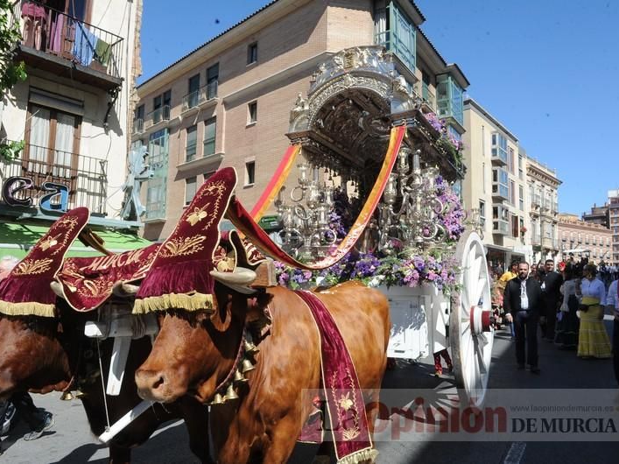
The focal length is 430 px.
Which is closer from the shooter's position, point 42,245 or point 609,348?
point 42,245

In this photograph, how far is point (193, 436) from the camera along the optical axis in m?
2.96

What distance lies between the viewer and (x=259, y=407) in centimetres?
232

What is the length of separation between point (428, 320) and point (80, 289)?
338cm

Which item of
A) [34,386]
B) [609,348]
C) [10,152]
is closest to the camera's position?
[34,386]

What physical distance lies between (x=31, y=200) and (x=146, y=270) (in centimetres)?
905

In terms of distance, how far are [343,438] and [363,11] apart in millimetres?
17707

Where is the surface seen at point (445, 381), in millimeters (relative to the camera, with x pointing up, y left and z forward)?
(-2256, -2049, 6596)

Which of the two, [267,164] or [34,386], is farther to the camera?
[267,164]

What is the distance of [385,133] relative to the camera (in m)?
6.71

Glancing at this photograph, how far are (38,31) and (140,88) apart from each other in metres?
16.7

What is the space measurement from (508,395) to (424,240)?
2564mm

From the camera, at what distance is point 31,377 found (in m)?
2.40

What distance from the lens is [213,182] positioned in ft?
7.72

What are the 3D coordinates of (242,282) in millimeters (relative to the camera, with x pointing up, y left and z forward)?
(-235, 315, 2013)

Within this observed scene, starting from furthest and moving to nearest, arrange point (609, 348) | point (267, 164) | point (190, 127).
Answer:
point (190, 127) > point (267, 164) > point (609, 348)

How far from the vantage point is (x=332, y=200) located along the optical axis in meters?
6.41

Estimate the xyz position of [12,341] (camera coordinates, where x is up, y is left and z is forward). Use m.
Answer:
(-0.61, 1.64, 2.36)

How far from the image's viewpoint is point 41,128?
34.5 feet

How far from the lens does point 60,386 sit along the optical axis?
2.62 metres

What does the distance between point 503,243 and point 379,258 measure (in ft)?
109

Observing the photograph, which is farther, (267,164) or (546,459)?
(267,164)

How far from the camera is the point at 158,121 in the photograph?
25500mm
